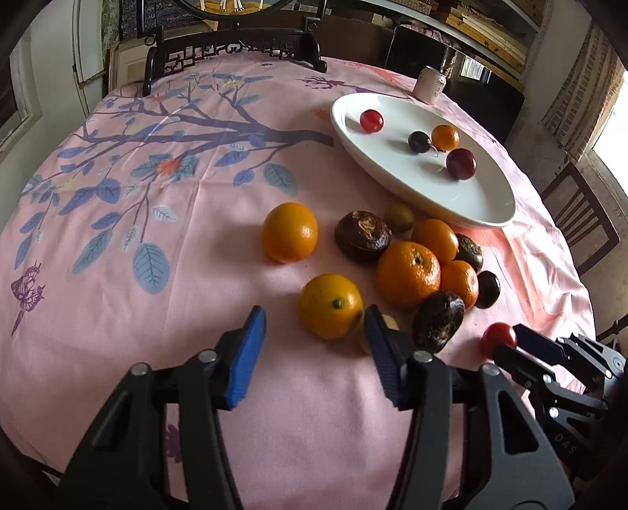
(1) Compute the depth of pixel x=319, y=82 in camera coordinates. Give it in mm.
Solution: roughly 359 millimeters
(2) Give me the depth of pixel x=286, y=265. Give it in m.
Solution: roughly 0.155 meters
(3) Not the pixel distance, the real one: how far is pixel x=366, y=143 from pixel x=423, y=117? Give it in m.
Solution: roughly 0.155 meters
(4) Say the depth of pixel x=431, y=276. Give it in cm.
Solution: roughly 13.5 centimeters
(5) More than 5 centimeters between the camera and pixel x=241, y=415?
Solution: yes
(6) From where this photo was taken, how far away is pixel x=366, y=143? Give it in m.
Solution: roughly 0.247 meters
